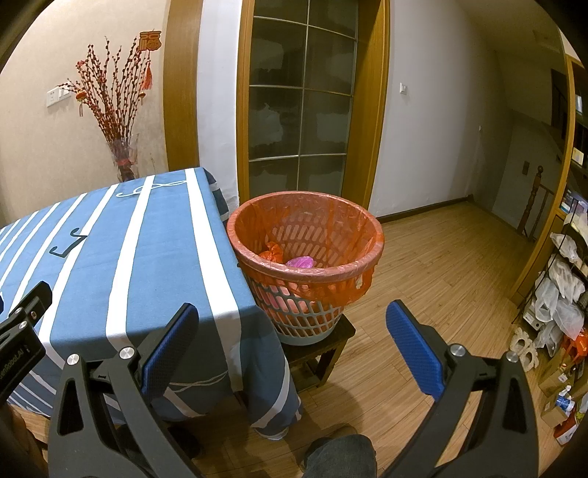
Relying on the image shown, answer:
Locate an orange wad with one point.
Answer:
[271, 253]

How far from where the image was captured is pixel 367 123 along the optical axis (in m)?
1.43

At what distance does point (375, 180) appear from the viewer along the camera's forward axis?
166.8cm

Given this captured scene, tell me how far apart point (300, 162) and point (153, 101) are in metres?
1.11

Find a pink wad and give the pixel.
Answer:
[300,262]

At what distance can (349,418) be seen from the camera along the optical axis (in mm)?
666

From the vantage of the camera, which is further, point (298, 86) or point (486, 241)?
point (486, 241)

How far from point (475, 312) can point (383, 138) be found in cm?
140.7

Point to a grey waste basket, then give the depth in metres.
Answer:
(305, 324), 0.399 metres

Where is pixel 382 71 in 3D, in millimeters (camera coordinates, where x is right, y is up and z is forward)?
(605, 1143, 1139)

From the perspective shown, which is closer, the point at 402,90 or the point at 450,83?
the point at 402,90

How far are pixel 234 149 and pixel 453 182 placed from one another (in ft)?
8.85

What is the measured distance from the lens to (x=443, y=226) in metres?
2.04

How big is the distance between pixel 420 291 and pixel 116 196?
5.199 ft

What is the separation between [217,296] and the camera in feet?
0.77

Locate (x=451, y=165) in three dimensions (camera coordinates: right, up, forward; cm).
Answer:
(187.2, 87.8, 212.0)

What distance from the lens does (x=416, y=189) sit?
2.00 m

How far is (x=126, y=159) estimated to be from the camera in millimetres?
598

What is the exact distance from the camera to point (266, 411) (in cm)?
33.4

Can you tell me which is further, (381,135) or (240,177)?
(381,135)

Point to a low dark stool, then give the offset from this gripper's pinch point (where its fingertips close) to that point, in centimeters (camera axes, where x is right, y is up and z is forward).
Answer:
(331,346), offset (9.1, -22.4, 37.7)
